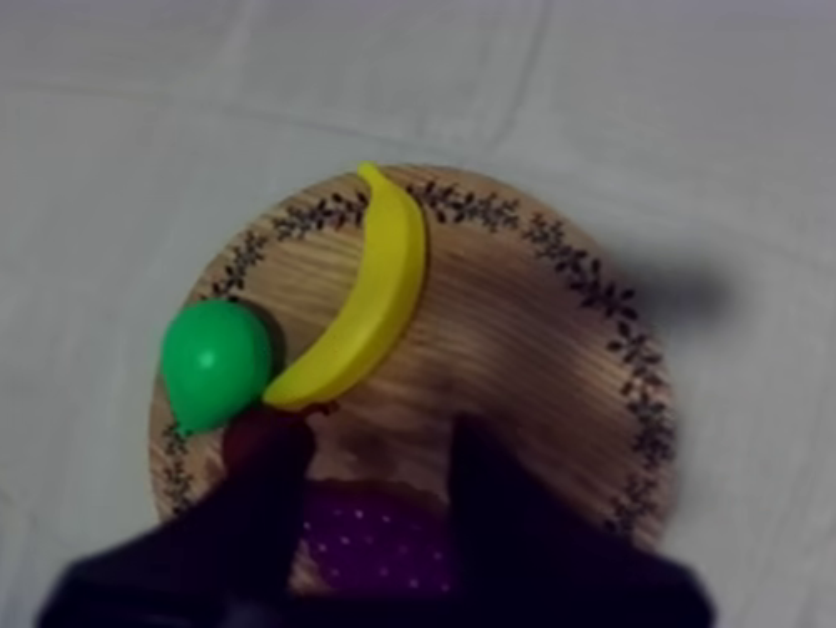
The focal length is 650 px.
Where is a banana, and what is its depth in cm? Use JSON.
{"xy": [357, 339], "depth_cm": 33.2}
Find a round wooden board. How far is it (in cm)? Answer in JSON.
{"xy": [526, 351], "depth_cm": 33.8}
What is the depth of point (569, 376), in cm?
32.6
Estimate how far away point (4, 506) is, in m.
0.425
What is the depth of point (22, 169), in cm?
48.1
